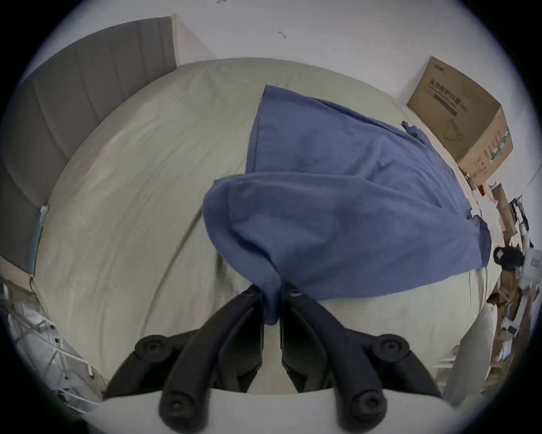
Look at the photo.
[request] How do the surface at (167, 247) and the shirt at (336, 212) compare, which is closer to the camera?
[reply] It looks like the surface at (167, 247) is nearer.
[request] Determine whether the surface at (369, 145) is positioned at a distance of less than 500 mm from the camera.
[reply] Yes.
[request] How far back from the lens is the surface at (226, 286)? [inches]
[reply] It's roughly 4.6 in from the lens.
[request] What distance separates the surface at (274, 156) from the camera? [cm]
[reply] The camera is 18.2 cm from the surface at (274, 156).
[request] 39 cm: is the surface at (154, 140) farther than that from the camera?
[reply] No.
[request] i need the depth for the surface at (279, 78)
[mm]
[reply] 352 mm.
